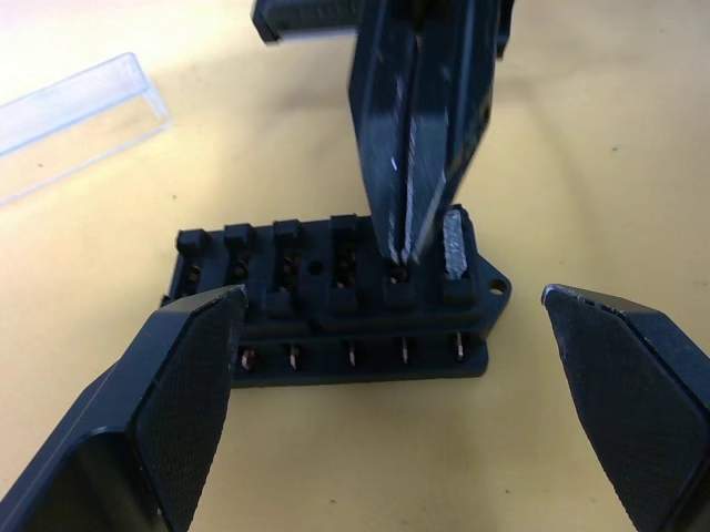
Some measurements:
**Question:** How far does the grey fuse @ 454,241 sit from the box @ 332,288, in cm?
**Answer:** 3.5 cm

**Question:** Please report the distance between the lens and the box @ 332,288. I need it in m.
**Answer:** 0.117 m

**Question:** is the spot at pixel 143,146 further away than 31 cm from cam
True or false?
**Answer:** false

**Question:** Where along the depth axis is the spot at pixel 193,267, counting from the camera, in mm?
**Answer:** 126 mm

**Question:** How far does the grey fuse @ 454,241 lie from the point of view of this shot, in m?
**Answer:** 0.118 m

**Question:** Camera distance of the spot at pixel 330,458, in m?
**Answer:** 0.121 m

